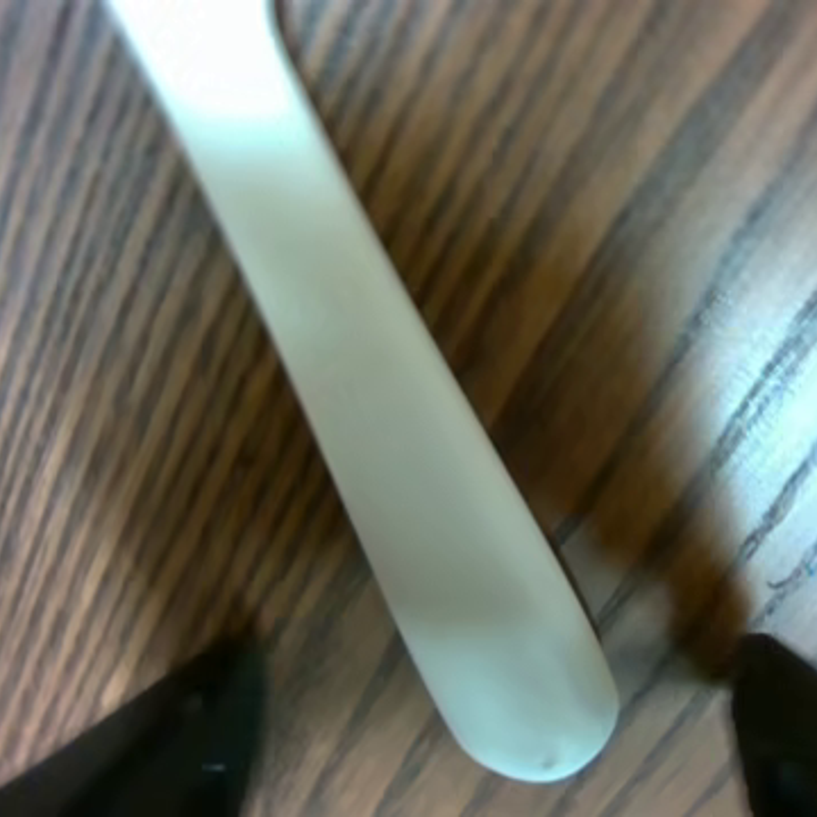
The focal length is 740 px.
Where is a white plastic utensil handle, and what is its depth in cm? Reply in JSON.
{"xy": [380, 455], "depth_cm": 8.3}
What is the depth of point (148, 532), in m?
0.087
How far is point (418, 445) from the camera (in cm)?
8.3
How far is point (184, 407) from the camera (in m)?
0.081
